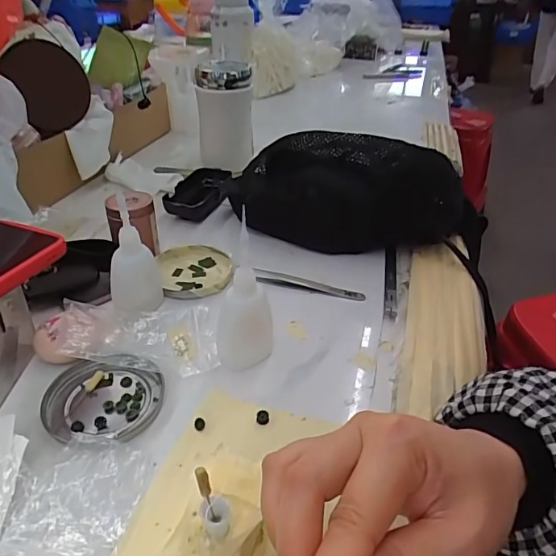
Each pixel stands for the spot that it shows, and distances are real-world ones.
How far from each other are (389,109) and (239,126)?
1.498ft

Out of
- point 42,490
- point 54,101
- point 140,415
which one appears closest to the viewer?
point 42,490

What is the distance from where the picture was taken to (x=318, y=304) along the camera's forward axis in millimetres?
421

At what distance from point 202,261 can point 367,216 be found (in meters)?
0.175

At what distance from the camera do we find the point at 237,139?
746 mm

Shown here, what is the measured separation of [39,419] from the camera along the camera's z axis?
12.02 inches

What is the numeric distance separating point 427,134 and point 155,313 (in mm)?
626

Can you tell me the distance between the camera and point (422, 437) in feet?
0.622

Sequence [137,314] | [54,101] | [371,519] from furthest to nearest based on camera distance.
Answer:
[54,101], [137,314], [371,519]

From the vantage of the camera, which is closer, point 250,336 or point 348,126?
point 250,336

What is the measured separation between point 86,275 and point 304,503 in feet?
1.070

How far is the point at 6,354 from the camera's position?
328 millimetres

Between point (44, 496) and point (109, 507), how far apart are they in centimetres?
3.6

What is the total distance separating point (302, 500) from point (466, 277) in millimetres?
345

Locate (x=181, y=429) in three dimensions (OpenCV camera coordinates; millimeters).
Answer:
(-64, 101, 306)

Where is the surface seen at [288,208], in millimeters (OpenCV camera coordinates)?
(10, -70, 463)

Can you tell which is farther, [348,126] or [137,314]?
[348,126]

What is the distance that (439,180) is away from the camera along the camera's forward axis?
1.546 ft

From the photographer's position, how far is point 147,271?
396mm

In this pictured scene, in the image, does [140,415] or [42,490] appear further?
[140,415]

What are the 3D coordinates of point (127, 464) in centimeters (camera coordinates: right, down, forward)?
(-9.1, 11.3, 27.9)

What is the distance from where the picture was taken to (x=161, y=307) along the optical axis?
40.6 cm

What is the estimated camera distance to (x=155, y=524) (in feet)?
0.842
